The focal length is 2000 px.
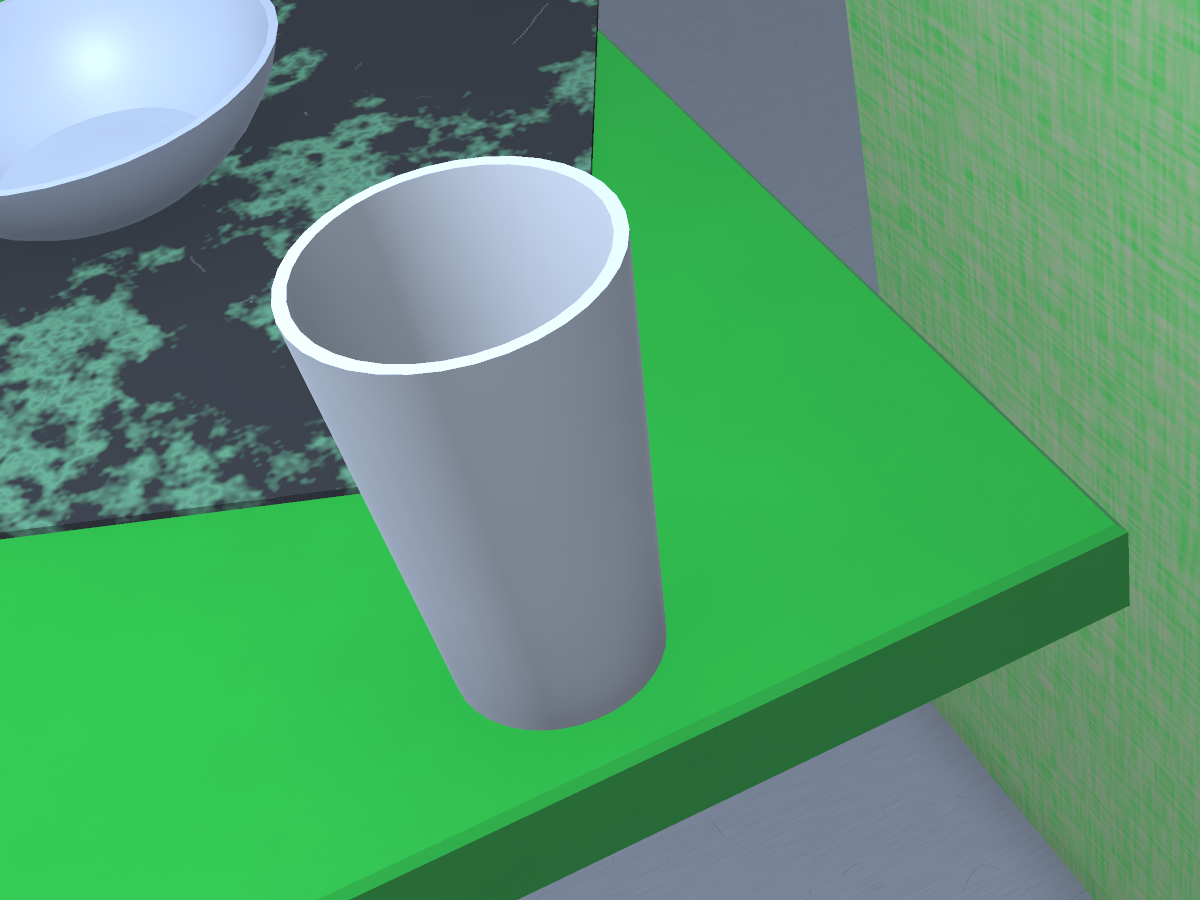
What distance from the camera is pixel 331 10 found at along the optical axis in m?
0.709

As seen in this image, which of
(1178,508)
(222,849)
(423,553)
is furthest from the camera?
(1178,508)

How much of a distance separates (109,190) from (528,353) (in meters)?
0.260

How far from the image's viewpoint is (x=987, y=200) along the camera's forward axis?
1.078 metres

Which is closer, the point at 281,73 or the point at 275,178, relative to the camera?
the point at 275,178

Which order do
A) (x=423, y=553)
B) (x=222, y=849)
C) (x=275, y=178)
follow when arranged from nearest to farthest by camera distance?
1. (x=423, y=553)
2. (x=222, y=849)
3. (x=275, y=178)

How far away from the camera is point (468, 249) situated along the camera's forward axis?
419 millimetres

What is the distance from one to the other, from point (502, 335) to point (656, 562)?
0.193ft

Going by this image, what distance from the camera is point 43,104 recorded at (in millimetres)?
671

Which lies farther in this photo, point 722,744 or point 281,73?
point 281,73

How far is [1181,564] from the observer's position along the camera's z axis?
40.88 inches

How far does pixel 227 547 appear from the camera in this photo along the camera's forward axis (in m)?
0.501

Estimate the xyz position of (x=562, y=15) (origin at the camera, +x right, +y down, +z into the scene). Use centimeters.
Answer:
(-1.3, -14.6, 67.5)

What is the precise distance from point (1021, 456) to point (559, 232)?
13.3 centimetres

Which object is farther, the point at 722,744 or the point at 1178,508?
the point at 1178,508

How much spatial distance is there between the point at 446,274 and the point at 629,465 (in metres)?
0.060

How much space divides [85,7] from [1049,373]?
0.602m

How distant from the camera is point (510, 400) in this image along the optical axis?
1.198 ft

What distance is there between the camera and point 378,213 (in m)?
0.409

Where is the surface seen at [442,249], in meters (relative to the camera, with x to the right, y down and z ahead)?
(-0.033, -0.042, 0.418)

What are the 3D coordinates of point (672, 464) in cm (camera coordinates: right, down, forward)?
(1.8, 0.4, 49.4)

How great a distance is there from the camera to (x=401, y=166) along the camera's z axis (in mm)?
620

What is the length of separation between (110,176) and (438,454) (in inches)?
9.53
